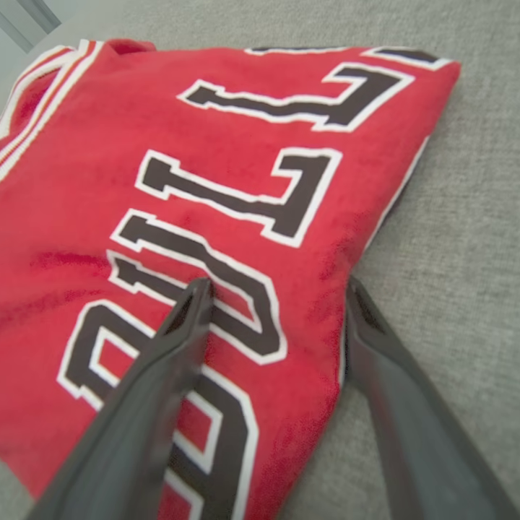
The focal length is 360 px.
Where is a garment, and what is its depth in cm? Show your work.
Pixel: (87, 216)
Edges: (25, 486), (187, 51)
Apparent size = √((187 - 25)² + (486 - 51)²) = 464 px
Real size ≈ 15.1 cm
Depth = focal length × real size / apparent size = 360 × 15.1 / 464 = 11.7 cm
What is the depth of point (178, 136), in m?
0.116
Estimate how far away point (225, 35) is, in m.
0.189
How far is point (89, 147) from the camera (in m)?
0.125
